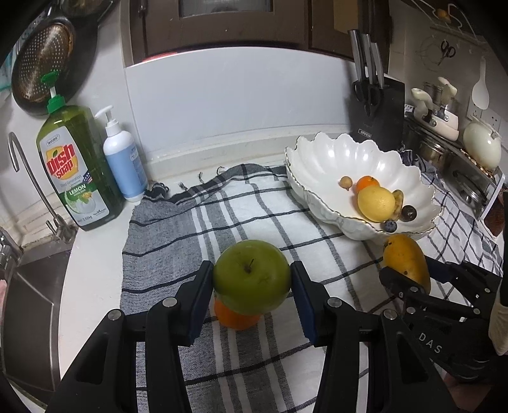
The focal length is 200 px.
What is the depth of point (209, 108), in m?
0.33
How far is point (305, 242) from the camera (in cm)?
25.7
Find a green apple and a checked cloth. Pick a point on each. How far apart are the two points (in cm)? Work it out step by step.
Green apple: at (251, 276), depth ~ 10.0 cm
Checked cloth: at (241, 210), depth ~ 30.5 cm
Gap across the image ~ 4.4 cm
Depth gap = 30.5 - 10.0 = 20.5 cm
Straight-line distance = sqrt(gap across the image**2 + depth gap**2) = sqrt(4.4**2 + 20.5**2) = 21.0 cm
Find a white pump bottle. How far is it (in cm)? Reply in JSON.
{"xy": [122, 159], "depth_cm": 26.5}
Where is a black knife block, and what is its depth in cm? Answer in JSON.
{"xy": [377, 111], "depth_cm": 33.1}
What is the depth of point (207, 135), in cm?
37.3
